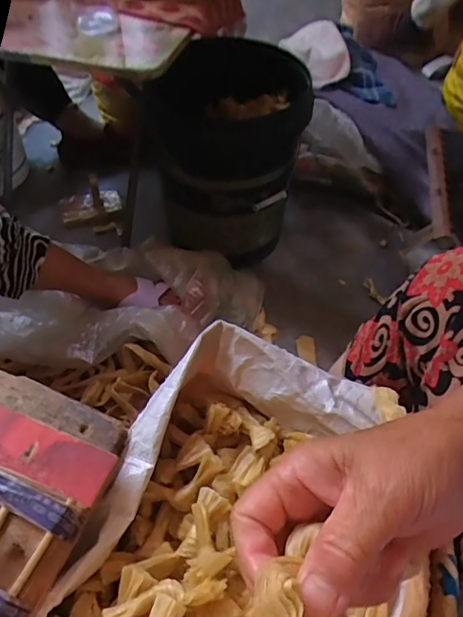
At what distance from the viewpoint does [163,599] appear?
0.30 metres

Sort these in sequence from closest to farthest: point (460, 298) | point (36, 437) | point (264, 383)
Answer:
point (36, 437) < point (264, 383) < point (460, 298)

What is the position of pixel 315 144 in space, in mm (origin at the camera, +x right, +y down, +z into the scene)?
(182, -355, 1017)

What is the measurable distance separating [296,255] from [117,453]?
0.72m

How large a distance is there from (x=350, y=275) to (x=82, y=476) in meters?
0.78

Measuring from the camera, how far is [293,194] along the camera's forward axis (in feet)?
3.52

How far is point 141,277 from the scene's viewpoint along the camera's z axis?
886 millimetres

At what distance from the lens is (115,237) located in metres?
1.02

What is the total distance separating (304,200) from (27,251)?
628 millimetres

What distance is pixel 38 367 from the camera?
805 mm

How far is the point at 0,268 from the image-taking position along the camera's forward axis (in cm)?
67.9

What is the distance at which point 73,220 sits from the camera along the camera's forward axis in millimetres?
1042

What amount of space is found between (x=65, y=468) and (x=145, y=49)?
576 millimetres

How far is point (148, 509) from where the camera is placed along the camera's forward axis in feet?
1.24

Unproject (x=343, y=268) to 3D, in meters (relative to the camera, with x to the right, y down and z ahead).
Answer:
(0.243, -0.087, 1.015)

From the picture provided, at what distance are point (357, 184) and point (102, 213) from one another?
1.874 ft

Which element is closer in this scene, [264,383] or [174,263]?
[264,383]

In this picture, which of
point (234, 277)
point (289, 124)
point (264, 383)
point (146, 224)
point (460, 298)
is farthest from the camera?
point (146, 224)

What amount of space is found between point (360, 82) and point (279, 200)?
361mm

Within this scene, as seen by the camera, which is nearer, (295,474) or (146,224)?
(295,474)

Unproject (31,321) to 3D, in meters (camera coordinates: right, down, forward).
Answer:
(-0.355, 0.023, 0.834)

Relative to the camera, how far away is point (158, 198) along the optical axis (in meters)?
0.94

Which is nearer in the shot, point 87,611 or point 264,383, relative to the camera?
point 87,611
